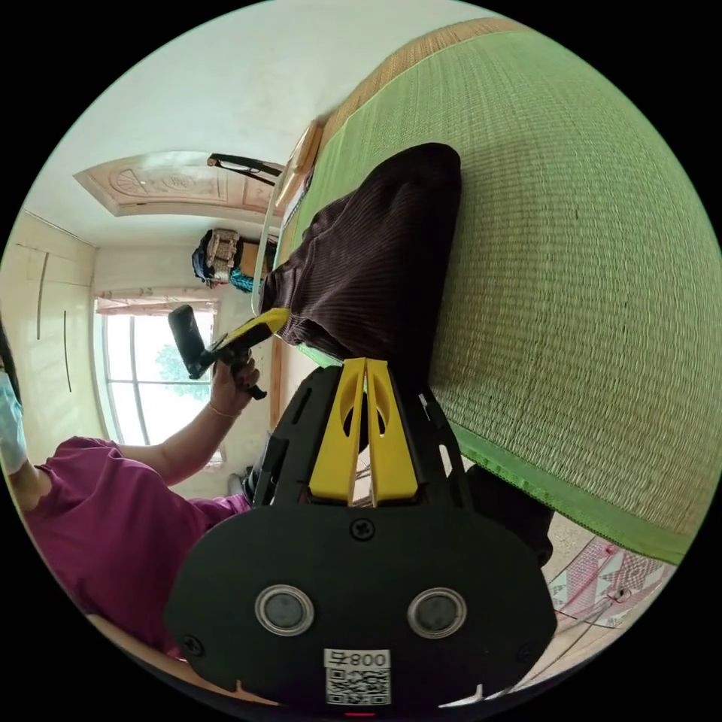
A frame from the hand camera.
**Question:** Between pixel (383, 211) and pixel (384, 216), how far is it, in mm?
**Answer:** In the real scene, pixel (384, 216) and pixel (383, 211) are separated by 10 millimetres, point to point.

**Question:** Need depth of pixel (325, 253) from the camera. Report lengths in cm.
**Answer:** From where the picture was taken, pixel (325, 253) is about 43.5 centimetres away.

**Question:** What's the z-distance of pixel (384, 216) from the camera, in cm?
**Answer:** The distance between the lens and pixel (384, 216) is 25.2 centimetres.

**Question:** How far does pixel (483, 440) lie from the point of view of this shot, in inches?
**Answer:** The z-distance from the camera to pixel (483, 440) is 7.7 inches.

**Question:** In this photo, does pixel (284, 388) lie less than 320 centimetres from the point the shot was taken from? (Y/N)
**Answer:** N

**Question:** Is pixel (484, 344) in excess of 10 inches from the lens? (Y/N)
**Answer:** N

